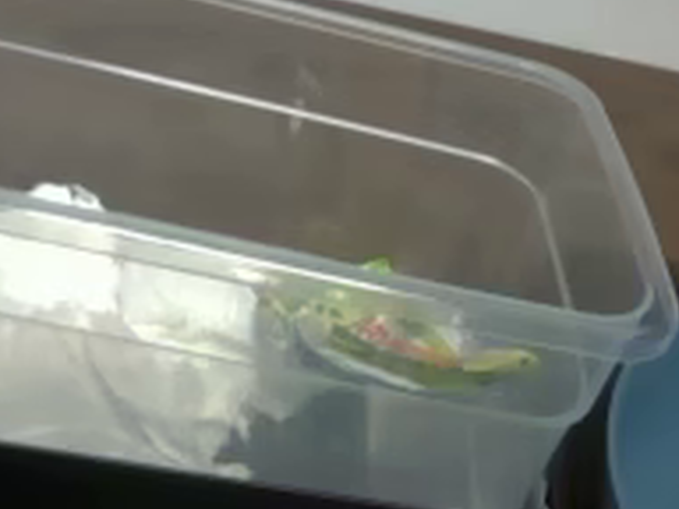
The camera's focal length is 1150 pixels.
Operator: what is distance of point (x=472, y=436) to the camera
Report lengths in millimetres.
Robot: approx. 262 mm
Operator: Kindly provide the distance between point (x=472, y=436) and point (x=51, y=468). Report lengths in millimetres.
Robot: approx. 95 mm
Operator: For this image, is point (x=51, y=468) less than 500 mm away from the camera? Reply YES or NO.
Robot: YES
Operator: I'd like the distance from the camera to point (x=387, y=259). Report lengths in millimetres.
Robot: approx. 385 mm
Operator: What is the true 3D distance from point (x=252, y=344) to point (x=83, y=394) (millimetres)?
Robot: approx. 43 mm
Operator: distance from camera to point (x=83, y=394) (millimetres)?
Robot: approx. 259 mm
